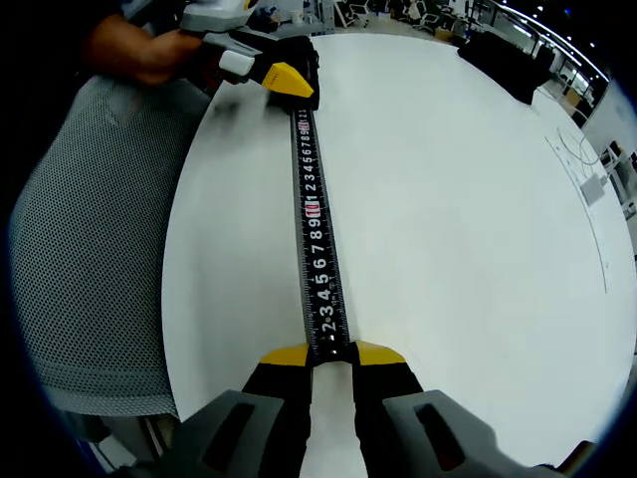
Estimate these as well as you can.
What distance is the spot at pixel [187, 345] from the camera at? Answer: 12.9 cm
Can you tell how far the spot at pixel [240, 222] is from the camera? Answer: 16.1 cm
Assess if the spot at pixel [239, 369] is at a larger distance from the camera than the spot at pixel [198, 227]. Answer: nope
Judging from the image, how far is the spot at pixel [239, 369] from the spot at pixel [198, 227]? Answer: 12.4 cm
